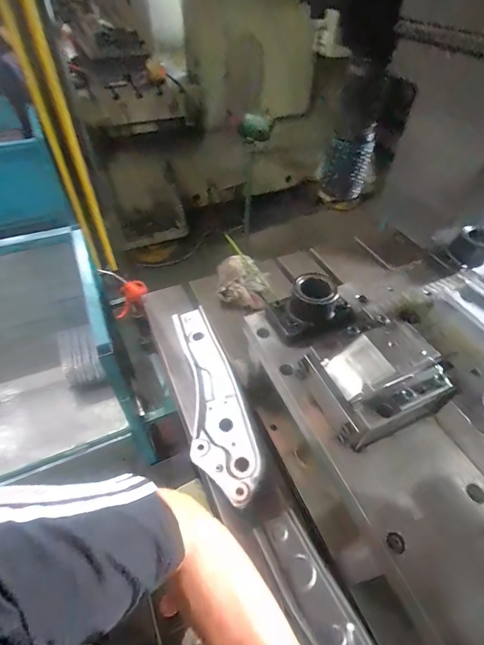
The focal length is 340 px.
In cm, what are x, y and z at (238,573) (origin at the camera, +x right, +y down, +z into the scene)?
(-0.3, 22.0, 29.7)

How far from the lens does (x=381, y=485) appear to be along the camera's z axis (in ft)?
1.394

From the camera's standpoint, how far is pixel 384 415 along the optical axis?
0.393m

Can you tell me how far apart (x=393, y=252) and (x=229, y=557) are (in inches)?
41.29

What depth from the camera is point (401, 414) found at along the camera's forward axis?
0.391m

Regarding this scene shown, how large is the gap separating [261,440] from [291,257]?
0.628 metres

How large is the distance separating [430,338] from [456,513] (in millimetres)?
215

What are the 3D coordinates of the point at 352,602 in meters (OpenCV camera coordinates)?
(0.155, 0.392, 0.473)

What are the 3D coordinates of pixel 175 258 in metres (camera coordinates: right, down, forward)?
(-0.484, -0.459, 2.442)

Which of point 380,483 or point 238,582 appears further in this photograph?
point 380,483

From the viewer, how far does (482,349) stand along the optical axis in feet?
1.447

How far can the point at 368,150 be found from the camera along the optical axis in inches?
14.07

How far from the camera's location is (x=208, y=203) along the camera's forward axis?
174.9 centimetres

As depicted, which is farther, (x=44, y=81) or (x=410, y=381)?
(x=44, y=81)

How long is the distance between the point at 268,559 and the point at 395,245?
96.0 cm

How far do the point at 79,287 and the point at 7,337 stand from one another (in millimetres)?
352

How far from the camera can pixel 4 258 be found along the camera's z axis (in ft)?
3.814

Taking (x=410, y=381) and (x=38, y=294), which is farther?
(x=38, y=294)

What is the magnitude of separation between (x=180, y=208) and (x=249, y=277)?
2.958 feet

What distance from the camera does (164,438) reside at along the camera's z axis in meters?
1.170

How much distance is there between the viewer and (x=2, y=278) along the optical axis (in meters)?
1.206

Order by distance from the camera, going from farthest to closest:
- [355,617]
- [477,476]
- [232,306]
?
[232,306] → [355,617] → [477,476]

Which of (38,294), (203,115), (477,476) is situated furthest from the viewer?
(38,294)
